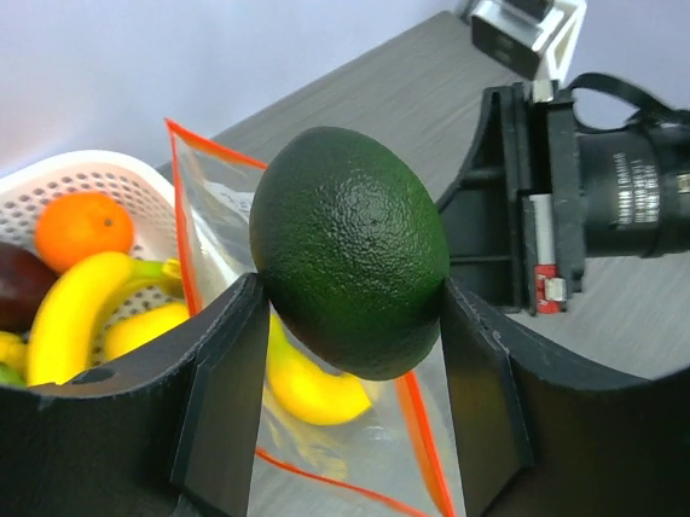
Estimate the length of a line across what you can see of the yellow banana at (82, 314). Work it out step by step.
Physical size ≈ 10.6 cm
Endpoints: (27, 363), (143, 261)
Size in pixels = √((143 − 27)² + (363 − 261)²) = 154 px
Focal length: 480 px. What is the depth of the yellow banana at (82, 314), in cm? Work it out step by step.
Depth = focal length × physical size ÷ size in pixels = 480 × 10.6 ÷ 154 = 33.0 cm
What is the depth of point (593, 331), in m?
0.512
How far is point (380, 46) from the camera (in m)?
0.654
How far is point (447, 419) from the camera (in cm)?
44.2
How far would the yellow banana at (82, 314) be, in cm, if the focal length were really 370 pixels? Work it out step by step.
Depth = focal length × physical size ÷ size in pixels = 370 × 10.6 ÷ 154 = 25.5 cm
